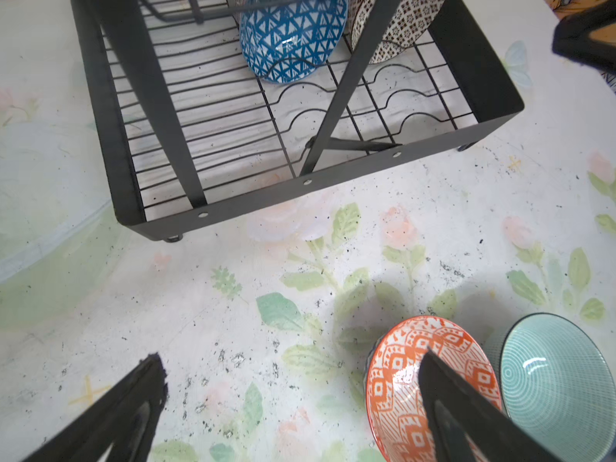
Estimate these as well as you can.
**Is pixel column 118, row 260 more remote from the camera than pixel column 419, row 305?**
no

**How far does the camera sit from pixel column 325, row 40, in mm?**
approximately 296 millimeters

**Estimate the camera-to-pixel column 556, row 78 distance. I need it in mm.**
approximately 419 millimeters

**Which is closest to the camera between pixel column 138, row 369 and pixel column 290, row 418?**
pixel column 138, row 369

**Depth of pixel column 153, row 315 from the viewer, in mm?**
approximately 239 millimeters

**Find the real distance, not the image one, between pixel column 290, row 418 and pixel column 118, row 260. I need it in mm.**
approximately 215 millimeters

